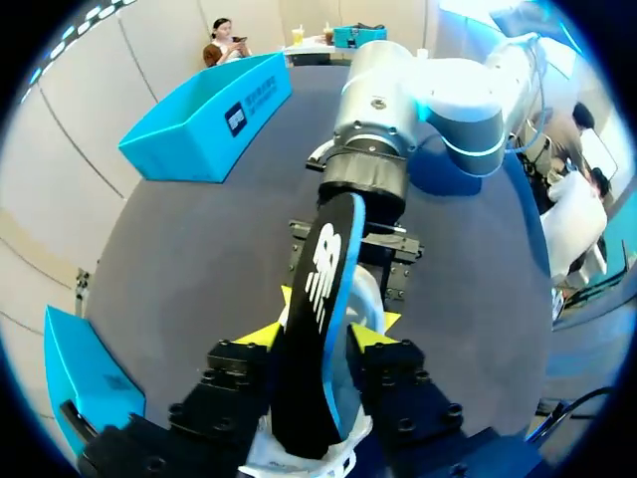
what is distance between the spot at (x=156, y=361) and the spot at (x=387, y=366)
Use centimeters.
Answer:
33.8 cm
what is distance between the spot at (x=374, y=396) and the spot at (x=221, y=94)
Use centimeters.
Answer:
40.8 cm
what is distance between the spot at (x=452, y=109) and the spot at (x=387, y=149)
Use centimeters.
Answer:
9.5 cm
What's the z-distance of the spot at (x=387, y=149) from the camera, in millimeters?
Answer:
174 mm
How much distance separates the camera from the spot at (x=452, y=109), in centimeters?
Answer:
15.1 cm
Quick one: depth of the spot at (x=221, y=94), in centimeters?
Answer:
25.9 cm
